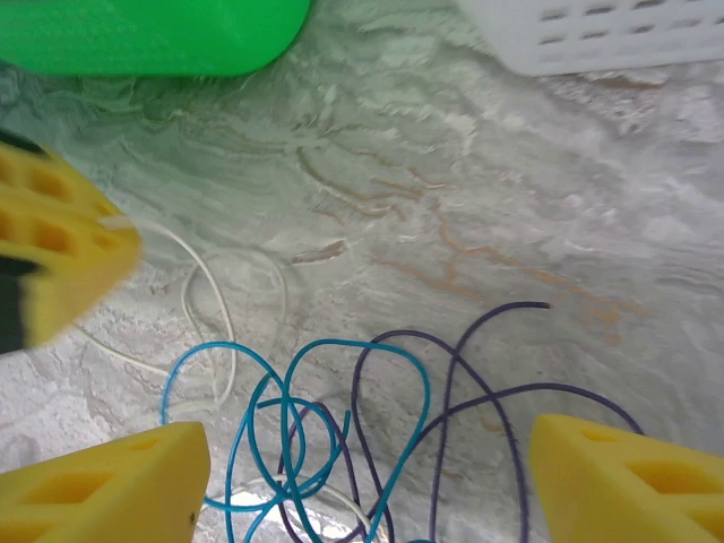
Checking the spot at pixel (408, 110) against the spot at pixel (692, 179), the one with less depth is the spot at pixel (692, 179).
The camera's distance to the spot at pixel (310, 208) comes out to 18.2 cm.
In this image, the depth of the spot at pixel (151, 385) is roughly 19.1 cm.
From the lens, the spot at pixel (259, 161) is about 19.7 cm away.
